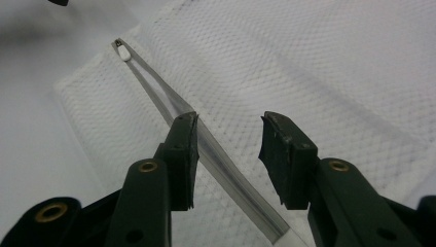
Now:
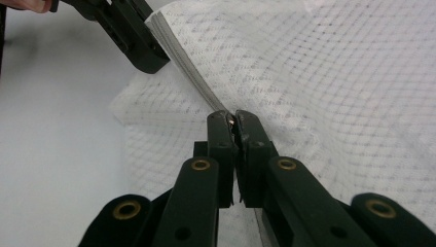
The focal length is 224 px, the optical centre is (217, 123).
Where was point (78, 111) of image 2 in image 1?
[27, 90]
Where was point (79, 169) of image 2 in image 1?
[38, 122]
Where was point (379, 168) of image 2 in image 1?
[227, 62]
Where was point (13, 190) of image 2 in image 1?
out of view
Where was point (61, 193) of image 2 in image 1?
[26, 141]
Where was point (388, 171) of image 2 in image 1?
[232, 62]
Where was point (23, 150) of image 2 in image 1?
out of view
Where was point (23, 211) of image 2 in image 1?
out of view
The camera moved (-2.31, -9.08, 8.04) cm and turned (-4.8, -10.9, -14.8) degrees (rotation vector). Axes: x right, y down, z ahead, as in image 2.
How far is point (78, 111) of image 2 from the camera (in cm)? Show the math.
In image 1: (27, 90)
Lens distortion: small
Corrected for the turn = (27, 90) rotated by (4.8, 10.9, 14.8) degrees = (102, 38)
Disparity in y = 38 - 111 = -73 px
Pixels from centre = 38 - 123 = -85 px
Depth = (focal length · move down - pixels from centre · move ahead) / disparity = (224 · (-9.08) - (-85) · 8.04) / (-73) = (-2033.92 - (-683.4)) / (-73) = -1350.52 / (-73) = 18.5 cm
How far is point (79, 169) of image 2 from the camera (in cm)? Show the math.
In image 1: (38, 122)
Lens distortion: small
Corrected for the turn = (38, 122) rotated by (4.8, 10.9, 14.8) degrees = (105, 69)
Disparity in y = 69 - 169 = -100 px
Pixels from centre = 69 - 123 = -54 px
Depth = (focal length · move down - pixels from centre · move ahead) / disparity = (224 · (-9.08) - (-54) · 8.04) / (-100) = (-2033.92 - (-434.16)) / (-100) = -1599.76 / (-100) = 16.0 cm
